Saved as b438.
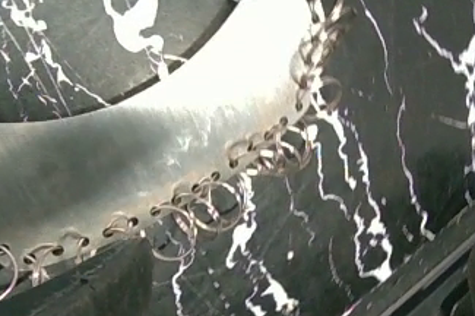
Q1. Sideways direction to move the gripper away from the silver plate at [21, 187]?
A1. right

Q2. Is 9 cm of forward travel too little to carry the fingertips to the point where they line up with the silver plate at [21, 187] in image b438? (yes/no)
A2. No.

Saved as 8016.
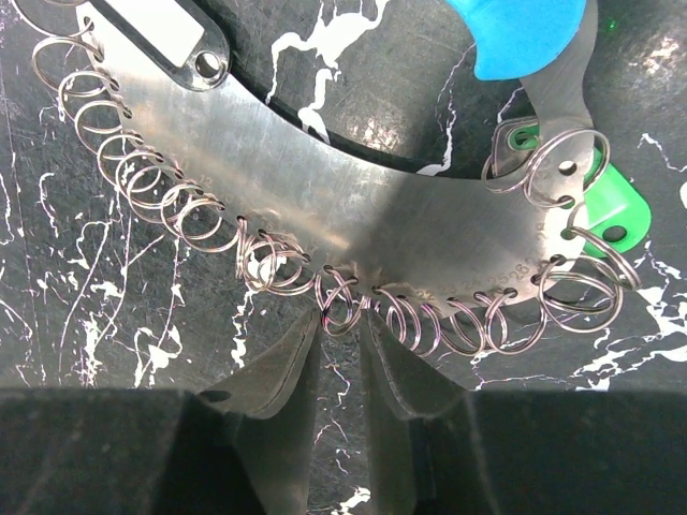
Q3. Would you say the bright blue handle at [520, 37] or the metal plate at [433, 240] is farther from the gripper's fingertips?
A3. bright blue handle

